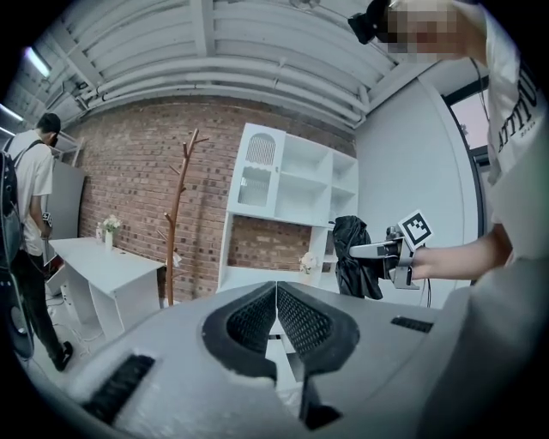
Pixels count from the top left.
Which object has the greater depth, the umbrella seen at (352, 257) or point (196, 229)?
point (196, 229)
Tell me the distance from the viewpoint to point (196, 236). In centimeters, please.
100.0 centimeters
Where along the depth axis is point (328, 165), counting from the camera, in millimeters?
968 millimeters
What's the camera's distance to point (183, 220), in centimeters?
97.6 centimeters
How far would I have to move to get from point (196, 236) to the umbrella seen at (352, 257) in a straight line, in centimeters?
111.7 centimeters
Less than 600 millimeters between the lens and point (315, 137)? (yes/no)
no
